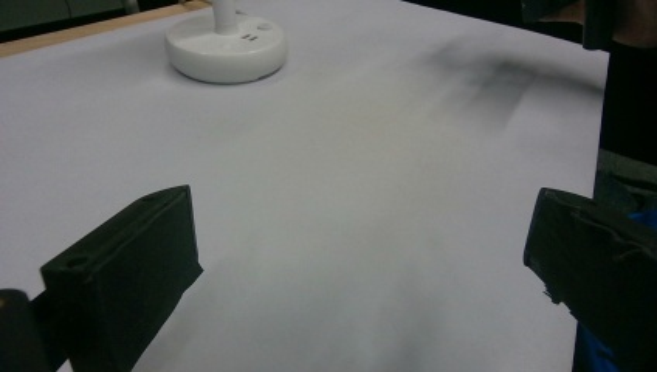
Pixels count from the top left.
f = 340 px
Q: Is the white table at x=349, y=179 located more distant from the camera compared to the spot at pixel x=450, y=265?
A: Yes
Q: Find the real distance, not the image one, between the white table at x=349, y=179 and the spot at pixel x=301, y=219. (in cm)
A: Approx. 4.9 cm
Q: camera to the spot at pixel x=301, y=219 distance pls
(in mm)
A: Approx. 202 mm
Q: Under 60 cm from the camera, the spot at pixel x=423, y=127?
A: Yes
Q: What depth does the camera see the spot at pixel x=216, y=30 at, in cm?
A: Approx. 32.8 cm
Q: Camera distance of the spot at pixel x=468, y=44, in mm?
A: Approx. 440 mm
